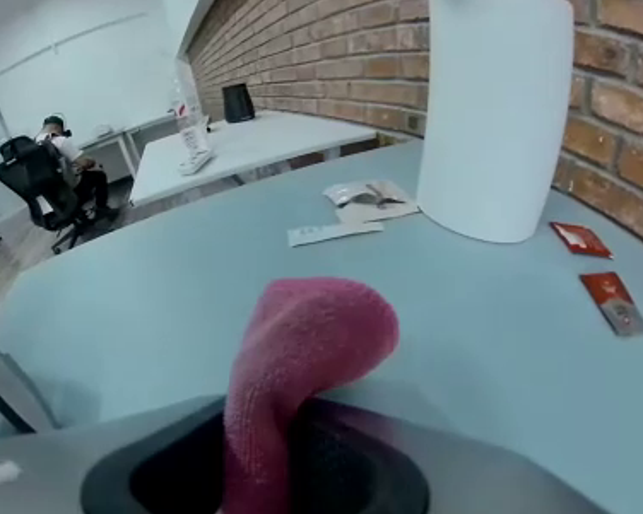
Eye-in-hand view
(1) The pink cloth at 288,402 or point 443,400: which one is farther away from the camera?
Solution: Point 443,400
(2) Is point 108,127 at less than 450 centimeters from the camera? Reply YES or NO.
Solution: YES
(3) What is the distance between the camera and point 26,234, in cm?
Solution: About 192.6 centimeters
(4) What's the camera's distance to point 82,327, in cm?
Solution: About 16.8 centimeters
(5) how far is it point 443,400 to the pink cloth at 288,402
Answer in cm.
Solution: About 9.7 centimeters
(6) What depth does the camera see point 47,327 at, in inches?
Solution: About 6.5 inches
